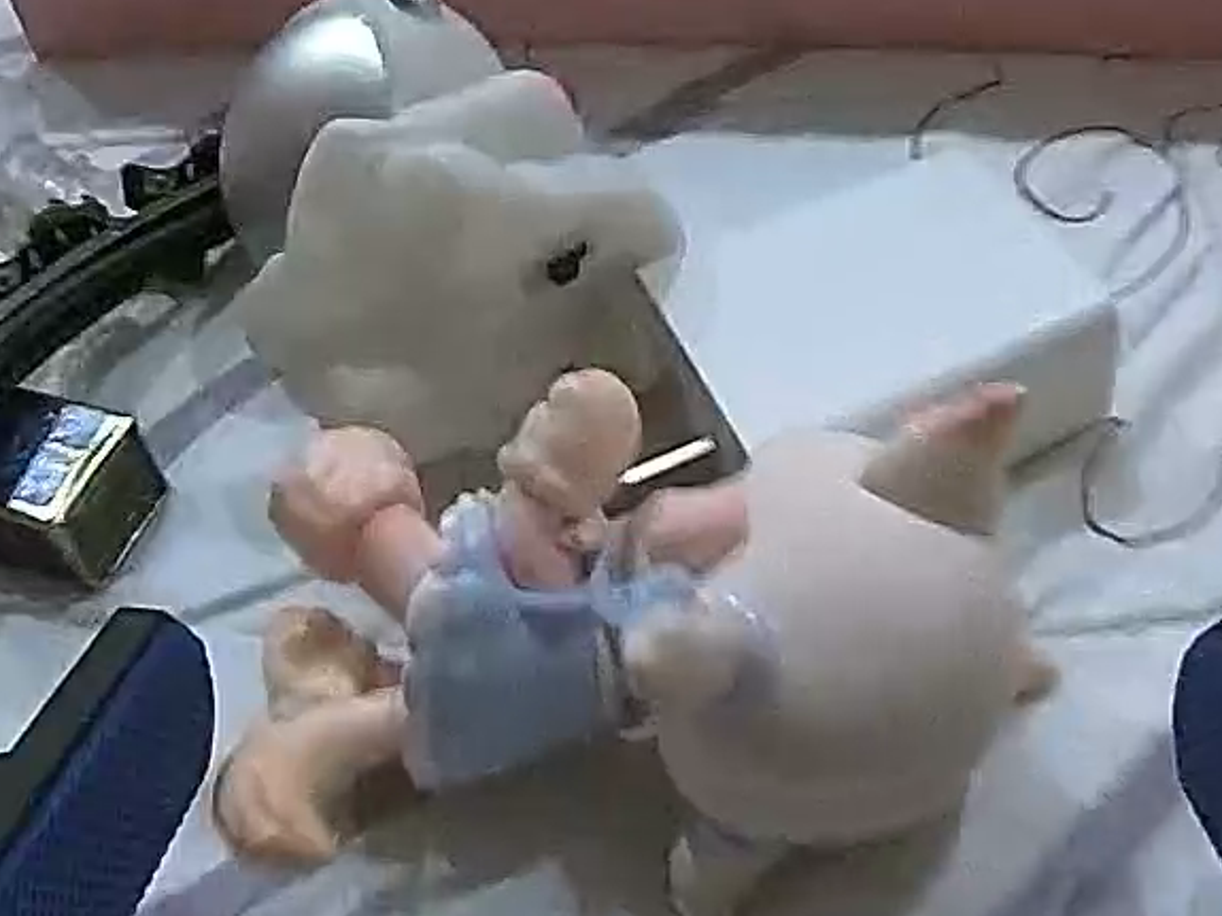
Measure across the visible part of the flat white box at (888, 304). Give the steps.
Real size ≈ 5.2 cm
Opposite edges: (677, 298), (1117, 311)
Size in the image = √((1117 − 677)² + (311 − 298)²) = 440 px
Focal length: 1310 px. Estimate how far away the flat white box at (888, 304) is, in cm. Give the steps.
Distance from the camera = focal length × real size ÷ size in the image = 1310 × 5.2 ÷ 440 = 15.5 cm
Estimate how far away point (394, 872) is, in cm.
12.5
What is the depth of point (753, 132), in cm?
20.6
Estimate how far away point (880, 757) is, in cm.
10.3
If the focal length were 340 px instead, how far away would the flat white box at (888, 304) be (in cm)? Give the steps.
Distance from the camera = focal length × real size ÷ size in the image = 340 × 5.2 ÷ 440 = 4.0 cm
